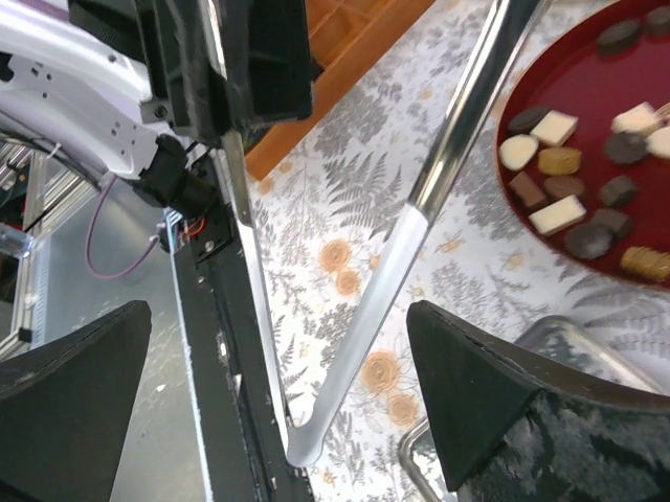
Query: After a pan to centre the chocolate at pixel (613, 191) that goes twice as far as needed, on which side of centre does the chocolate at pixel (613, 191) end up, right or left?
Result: left
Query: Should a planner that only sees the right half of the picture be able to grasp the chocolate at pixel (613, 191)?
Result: yes
